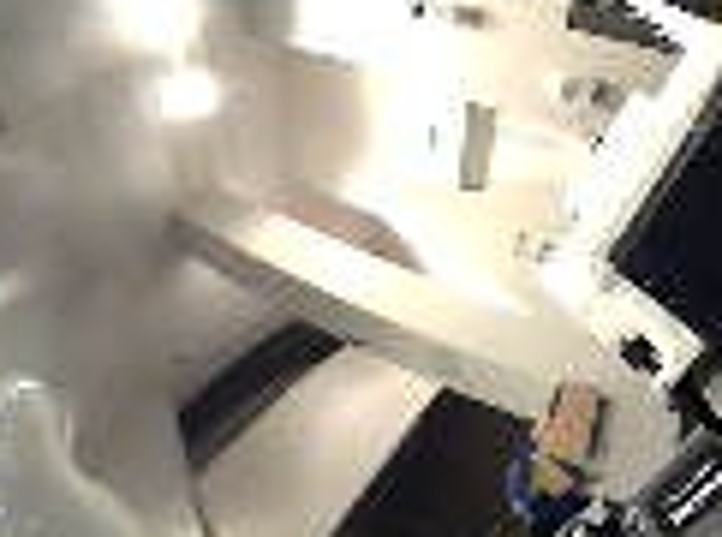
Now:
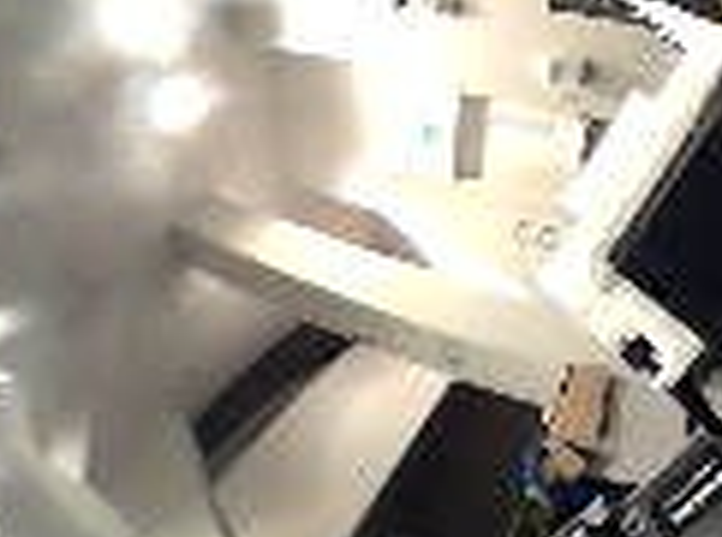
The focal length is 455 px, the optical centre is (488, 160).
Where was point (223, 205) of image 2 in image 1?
[224, 197]
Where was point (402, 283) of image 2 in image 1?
[400, 288]
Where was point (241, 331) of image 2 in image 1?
[234, 325]
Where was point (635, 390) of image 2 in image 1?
[630, 402]
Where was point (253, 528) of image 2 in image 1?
[237, 524]
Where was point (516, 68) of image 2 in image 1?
[527, 82]
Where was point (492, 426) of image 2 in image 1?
[479, 435]
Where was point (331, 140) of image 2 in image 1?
[334, 140]
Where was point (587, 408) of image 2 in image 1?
[575, 427]
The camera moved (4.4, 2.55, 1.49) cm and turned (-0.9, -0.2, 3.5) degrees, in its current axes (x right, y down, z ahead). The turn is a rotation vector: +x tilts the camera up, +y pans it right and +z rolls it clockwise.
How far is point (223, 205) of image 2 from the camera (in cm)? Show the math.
In image 1: (224, 197)
Lens distortion: too large to triangulate
Depth ≈ 354.0 cm
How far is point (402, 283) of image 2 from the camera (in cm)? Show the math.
In image 1: (400, 288)
Lens distortion: small
Without the rotation = (400, 288) rotated by (0.9, 0.2, -3.5) degrees = (410, 285)
Shift in x = 410 - 402 = 8 px, too small to triangulate
Depth ≈ 303.0 cm
